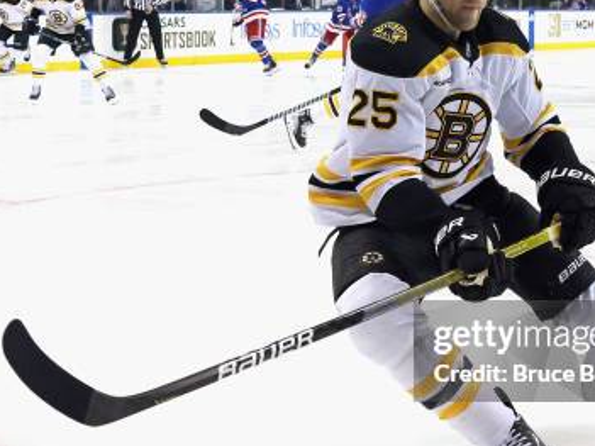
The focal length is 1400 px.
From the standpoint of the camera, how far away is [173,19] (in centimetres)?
1718

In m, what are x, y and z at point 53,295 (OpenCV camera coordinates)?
(-0.77, 0.23, 4.43)

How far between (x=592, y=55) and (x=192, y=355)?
1719cm

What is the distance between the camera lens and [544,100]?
2.86m

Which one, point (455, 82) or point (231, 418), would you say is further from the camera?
point (231, 418)

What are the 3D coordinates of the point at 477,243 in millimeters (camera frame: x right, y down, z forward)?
(305, 34, 2376)

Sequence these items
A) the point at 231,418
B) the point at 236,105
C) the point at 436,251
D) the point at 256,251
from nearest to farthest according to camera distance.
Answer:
the point at 436,251
the point at 231,418
the point at 256,251
the point at 236,105

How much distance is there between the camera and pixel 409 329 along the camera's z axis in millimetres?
2513

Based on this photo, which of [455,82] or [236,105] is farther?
[236,105]

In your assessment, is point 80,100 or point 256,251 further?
point 80,100

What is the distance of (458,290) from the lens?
101 inches

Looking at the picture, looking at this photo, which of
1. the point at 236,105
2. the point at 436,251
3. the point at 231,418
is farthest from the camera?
the point at 236,105

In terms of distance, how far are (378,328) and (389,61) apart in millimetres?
479

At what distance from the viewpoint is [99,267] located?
4.87 metres

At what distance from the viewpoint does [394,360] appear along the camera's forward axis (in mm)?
2521

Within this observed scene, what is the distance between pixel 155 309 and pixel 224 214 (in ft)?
5.94

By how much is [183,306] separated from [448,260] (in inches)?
77.9

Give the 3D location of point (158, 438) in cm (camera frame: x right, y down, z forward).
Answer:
(-30, 46, 303)

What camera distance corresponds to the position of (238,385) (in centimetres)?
343

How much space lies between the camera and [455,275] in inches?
97.3

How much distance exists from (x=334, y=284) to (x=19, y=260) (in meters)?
2.60

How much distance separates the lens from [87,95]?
1268 cm

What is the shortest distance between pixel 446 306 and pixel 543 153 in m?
1.13
